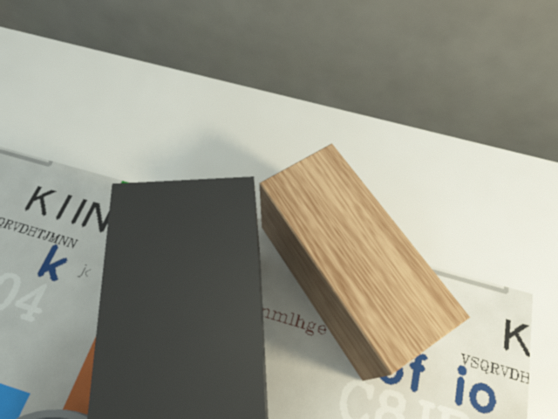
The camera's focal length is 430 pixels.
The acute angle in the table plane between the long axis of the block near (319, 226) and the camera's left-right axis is 58 deg.
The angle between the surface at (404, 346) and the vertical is 90 deg.
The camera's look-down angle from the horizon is 66 deg.
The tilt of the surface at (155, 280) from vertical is 90 deg.
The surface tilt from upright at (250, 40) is 0 deg.
